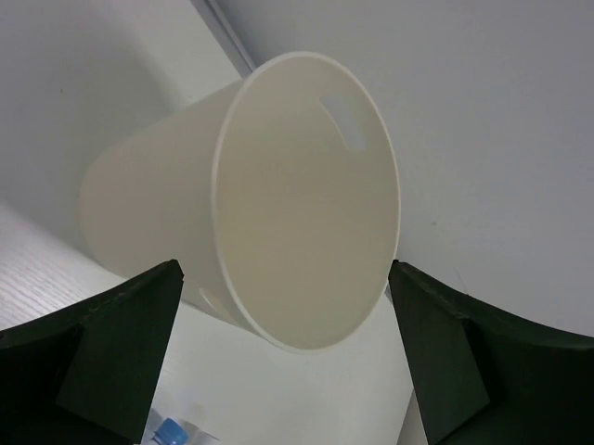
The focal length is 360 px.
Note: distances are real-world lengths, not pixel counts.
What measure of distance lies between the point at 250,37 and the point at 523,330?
532 millimetres

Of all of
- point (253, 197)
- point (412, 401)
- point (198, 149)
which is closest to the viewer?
point (198, 149)

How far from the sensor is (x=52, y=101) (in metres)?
0.33

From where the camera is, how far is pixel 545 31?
36.1 cm

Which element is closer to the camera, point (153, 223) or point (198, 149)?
point (198, 149)

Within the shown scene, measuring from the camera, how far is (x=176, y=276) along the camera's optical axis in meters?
0.14

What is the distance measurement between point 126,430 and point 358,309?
0.666 ft

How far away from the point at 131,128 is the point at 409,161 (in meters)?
0.39

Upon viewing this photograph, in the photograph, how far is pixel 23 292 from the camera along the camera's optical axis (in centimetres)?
31.1

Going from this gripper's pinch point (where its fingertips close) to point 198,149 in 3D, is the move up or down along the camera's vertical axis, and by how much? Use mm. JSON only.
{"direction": "up", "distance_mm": 56}

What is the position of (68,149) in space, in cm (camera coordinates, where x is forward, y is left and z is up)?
(33.6, 21.6, 6.8)

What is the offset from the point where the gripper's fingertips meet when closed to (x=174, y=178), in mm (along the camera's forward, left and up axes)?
(51, 63, 43)

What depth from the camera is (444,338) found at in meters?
0.10

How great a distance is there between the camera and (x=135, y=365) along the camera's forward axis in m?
0.11

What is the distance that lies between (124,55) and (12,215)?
0.19 metres

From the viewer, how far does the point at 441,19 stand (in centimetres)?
39.3

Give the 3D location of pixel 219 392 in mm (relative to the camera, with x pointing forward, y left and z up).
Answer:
(465, 104, -218)

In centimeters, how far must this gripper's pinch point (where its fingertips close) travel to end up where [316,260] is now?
18.5

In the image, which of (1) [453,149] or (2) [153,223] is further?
(1) [453,149]

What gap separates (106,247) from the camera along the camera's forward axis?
1.031ft

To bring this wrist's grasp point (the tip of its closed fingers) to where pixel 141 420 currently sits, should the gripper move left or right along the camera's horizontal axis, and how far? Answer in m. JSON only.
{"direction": "left", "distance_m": 0.042}

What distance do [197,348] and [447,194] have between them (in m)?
0.43

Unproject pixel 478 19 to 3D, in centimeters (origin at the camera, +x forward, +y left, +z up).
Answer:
(37.8, -18.7, 21.4)

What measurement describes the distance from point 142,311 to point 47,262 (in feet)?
0.91

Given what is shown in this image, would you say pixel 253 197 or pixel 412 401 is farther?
pixel 412 401

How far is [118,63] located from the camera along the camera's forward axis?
14.52 inches

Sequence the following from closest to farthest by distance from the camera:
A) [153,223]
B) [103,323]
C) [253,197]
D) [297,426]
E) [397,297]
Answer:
[103,323] < [397,297] < [153,223] < [253,197] < [297,426]
